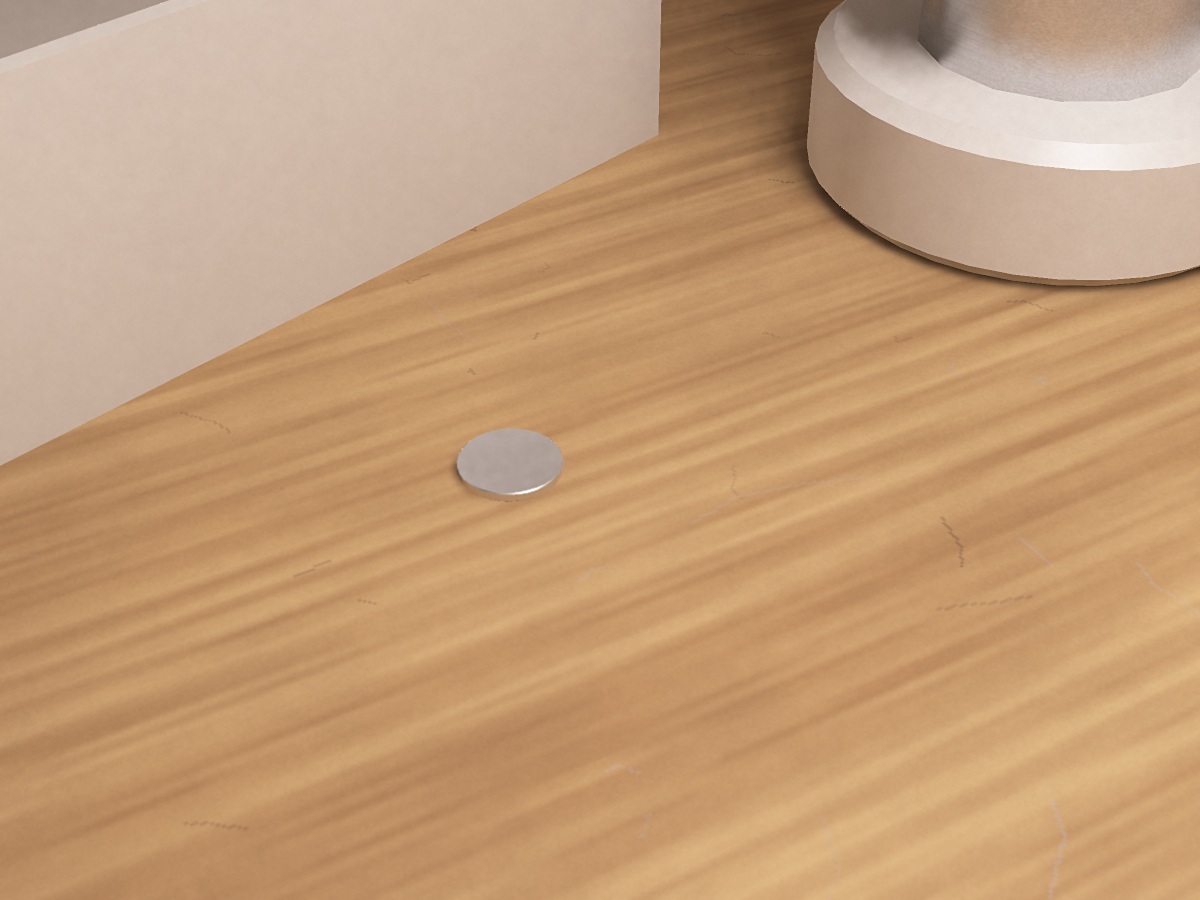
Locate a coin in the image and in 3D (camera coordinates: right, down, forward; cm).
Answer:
(510,464), at (-1.7, 0.3, 31.6)

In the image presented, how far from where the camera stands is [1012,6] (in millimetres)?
357

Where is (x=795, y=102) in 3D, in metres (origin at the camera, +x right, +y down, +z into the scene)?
(0.052, -0.093, 0.442)

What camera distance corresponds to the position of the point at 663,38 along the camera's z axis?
0.474 metres

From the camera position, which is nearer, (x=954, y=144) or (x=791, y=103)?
(x=954, y=144)

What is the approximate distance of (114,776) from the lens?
258mm

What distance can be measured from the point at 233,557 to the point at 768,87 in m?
0.221

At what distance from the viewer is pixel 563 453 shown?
1.058 ft

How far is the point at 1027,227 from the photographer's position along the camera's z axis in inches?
14.12

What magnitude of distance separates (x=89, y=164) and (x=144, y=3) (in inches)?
7.95

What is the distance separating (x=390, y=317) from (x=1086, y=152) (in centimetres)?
15.2

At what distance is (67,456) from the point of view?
32.2cm

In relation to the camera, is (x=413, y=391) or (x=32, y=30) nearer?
(x=413, y=391)

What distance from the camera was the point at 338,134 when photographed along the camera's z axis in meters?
0.347

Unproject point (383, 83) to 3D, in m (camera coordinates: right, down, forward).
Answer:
(-0.046, -0.077, 0.350)

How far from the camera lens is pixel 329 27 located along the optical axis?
33.3cm

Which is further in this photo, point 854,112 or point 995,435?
point 854,112

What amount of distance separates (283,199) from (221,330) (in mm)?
30
